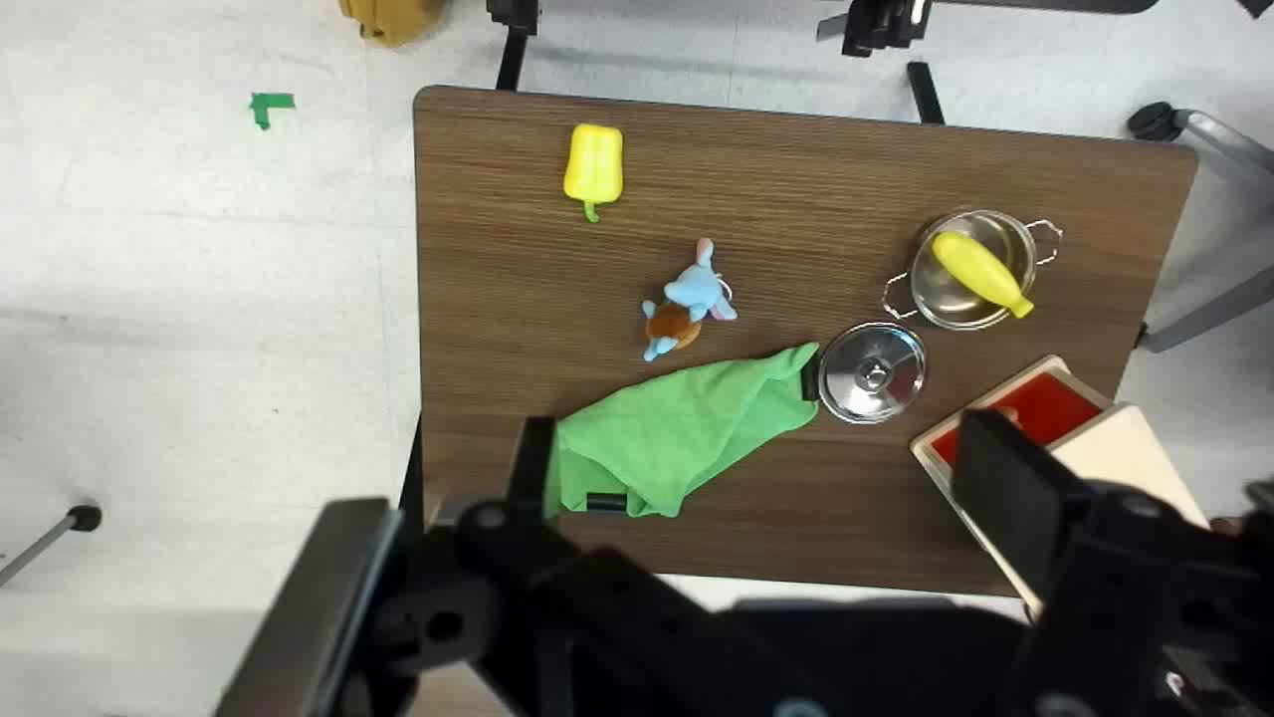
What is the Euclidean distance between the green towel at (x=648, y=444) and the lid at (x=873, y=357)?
It's about 8.6 in.
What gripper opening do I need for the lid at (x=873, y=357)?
It measures about 3.8 in.
